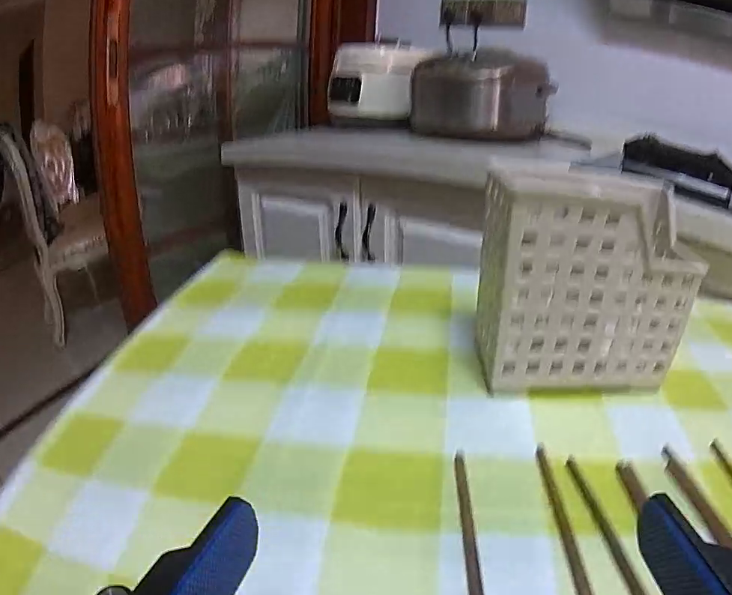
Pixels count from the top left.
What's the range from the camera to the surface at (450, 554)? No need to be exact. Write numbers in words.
twenty centimetres
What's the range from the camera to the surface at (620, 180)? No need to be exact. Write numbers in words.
thirty-one centimetres
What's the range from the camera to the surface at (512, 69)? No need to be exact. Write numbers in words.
eighty-two centimetres
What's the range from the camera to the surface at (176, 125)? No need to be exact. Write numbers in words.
one hundred seven centimetres
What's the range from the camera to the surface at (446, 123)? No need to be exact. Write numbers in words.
eighty-nine centimetres
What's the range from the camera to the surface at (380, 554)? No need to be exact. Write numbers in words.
twenty centimetres
